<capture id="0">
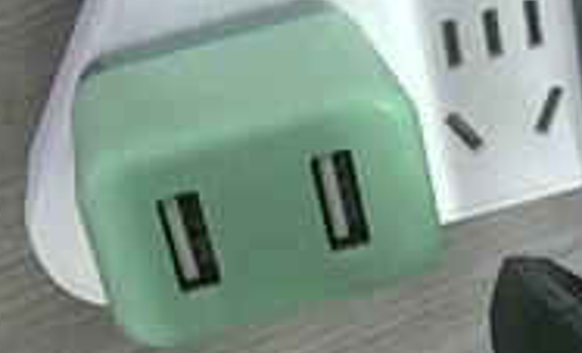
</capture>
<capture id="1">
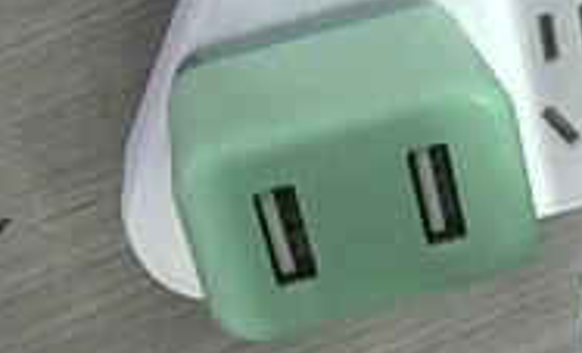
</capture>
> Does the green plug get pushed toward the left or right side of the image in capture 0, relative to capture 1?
left
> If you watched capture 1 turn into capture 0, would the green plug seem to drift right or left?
left
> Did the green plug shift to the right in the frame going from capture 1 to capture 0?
no
